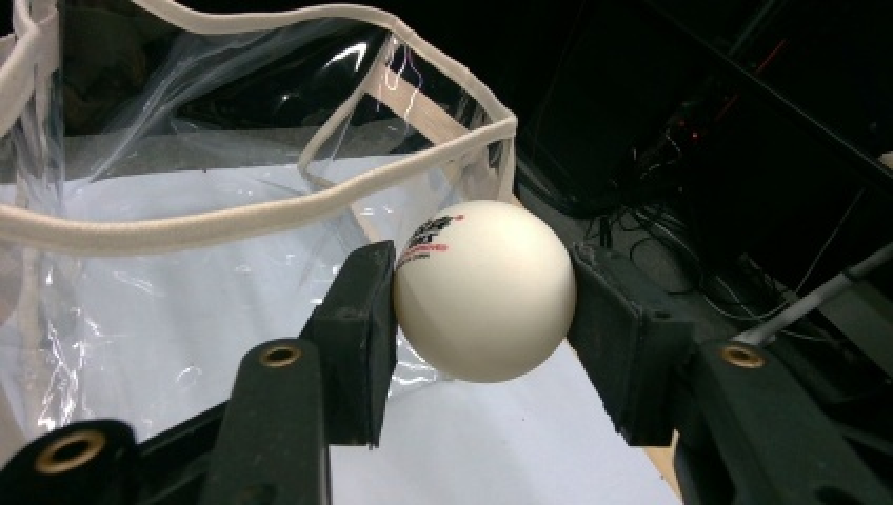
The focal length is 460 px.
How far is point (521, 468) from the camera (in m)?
0.329
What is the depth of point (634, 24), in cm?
128.8
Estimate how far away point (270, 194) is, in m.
0.419
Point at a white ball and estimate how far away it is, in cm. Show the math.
Pixel: (485, 289)
Endpoints: (394, 291), (576, 291)
Size in pixels = 576 - 394 = 182 px
Physical size ≈ 3.7 cm
Distance from the camera = focal length · physical size / size in pixels = 460 · 3.7 / 182 = 9.4 cm
